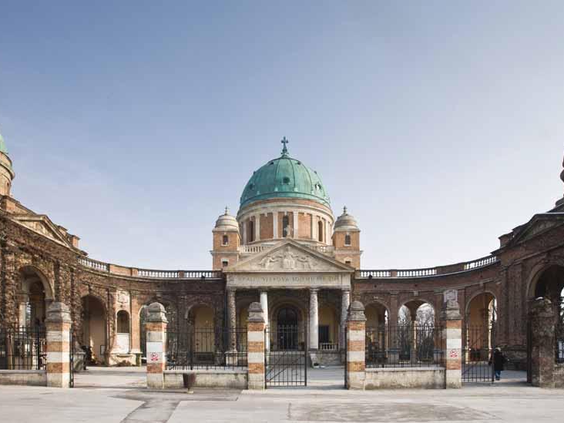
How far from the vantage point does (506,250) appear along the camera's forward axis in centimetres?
3303

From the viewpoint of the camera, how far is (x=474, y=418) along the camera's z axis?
1211 centimetres

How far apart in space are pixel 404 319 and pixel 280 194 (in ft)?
71.2

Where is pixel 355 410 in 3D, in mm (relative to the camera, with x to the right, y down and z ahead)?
(1718, 4639, 13374)

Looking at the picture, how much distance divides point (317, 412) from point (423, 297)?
1354 inches

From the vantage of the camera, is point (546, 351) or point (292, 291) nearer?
point (546, 351)

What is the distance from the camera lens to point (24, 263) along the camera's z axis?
26.5 meters

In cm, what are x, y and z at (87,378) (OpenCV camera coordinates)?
(-782, 673, 2327)

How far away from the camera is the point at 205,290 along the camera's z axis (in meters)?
45.9

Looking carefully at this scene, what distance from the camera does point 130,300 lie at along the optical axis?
143 ft

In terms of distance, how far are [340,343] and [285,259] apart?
23.9ft

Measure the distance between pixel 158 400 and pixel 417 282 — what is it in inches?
1337

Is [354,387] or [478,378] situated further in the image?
[478,378]

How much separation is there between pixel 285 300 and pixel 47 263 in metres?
21.0

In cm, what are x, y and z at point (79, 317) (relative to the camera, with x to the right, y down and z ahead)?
(-1149, 600, 3289)

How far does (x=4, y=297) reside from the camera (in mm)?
24255

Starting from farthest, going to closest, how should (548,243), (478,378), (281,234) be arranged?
(281,234)
(548,243)
(478,378)

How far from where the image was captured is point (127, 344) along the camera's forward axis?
42.4 metres

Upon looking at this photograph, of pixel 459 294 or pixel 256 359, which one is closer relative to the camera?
pixel 256 359

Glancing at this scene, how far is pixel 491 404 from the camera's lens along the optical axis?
14.6 metres

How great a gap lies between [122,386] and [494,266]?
27.3 meters

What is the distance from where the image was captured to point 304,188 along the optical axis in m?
54.1

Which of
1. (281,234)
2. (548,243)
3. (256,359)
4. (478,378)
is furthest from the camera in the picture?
(281,234)
